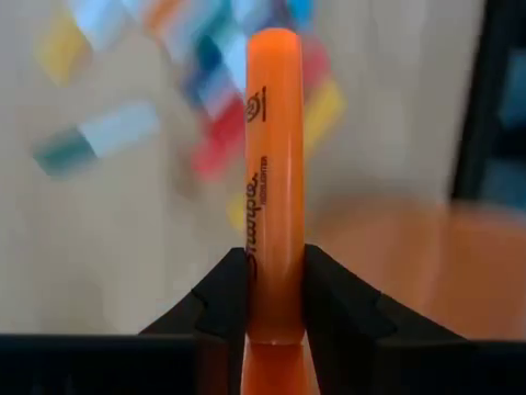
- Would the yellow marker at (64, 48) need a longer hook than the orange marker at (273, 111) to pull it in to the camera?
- yes
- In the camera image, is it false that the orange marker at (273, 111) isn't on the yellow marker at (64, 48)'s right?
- yes
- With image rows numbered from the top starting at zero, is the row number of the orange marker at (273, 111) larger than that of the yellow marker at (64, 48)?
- yes
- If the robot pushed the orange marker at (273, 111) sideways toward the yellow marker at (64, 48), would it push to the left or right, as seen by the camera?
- left
